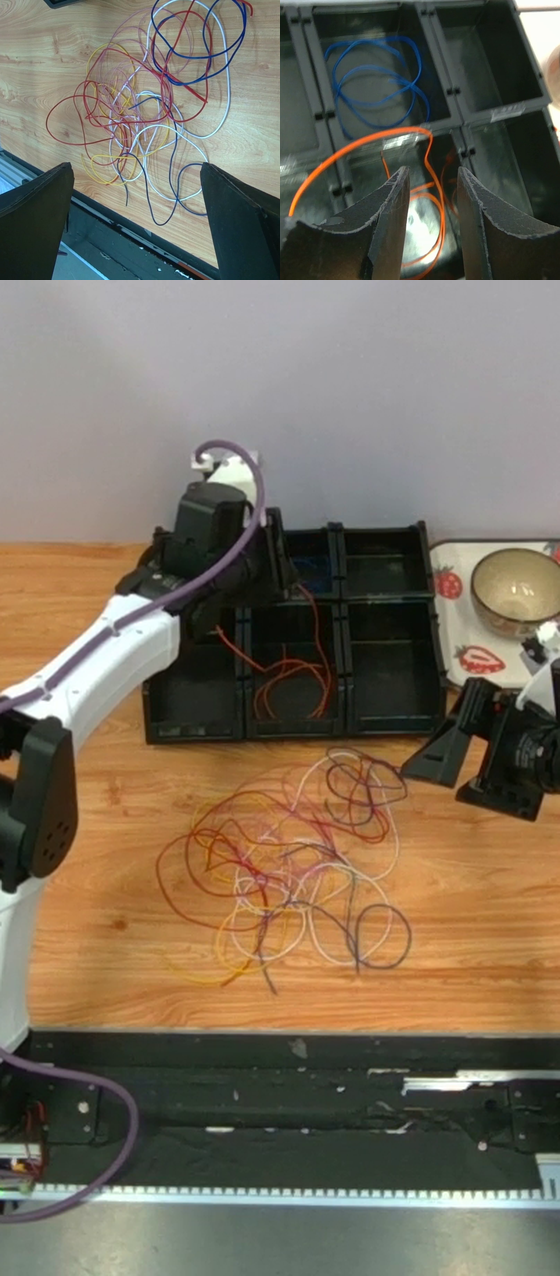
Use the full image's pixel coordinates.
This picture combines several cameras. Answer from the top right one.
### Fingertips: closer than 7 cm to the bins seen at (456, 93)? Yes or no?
No.

